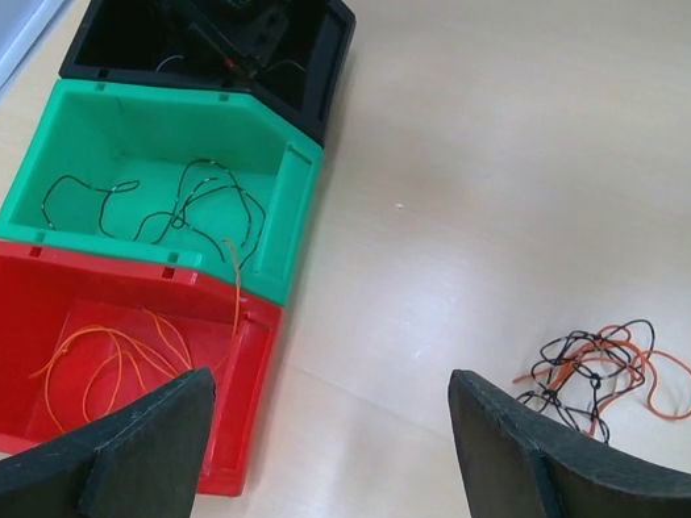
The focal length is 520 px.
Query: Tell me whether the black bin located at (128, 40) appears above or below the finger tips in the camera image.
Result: above
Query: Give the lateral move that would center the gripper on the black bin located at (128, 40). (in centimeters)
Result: left by 16.3 cm
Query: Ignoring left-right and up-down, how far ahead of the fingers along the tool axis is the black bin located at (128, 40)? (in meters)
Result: 0.333 m
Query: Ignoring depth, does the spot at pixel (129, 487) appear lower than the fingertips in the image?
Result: yes
